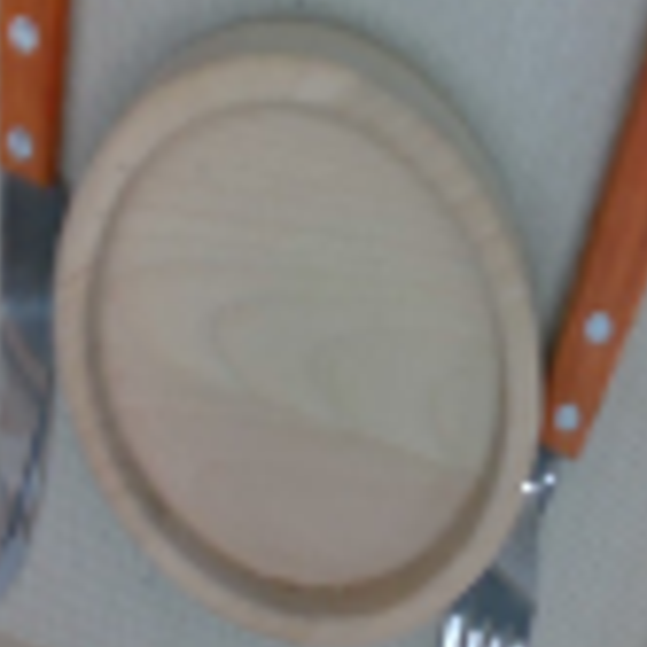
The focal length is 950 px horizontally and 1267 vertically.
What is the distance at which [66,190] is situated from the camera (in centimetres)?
25.0

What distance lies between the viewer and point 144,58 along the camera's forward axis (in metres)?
0.233

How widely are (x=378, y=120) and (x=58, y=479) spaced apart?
13.4 centimetres

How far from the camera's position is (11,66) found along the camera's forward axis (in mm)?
230

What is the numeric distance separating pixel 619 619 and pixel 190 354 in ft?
0.478

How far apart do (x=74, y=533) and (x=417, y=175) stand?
0.139 meters

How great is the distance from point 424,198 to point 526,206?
0.090 ft

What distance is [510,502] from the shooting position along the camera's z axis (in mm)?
252

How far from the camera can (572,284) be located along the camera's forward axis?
24.2 cm

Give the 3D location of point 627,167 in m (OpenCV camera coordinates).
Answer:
(0.071, -0.027, 0.223)

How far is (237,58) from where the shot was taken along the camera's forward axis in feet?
0.721

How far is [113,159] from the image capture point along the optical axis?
0.770ft

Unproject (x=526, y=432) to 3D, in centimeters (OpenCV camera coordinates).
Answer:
(5.2, 2.1, 24.3)

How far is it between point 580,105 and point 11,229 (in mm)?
148

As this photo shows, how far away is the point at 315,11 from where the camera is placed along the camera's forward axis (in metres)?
0.226

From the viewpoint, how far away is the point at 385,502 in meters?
0.266

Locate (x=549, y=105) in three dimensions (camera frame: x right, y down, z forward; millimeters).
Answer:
(55, -40, 231)

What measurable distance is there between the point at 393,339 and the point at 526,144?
50 mm
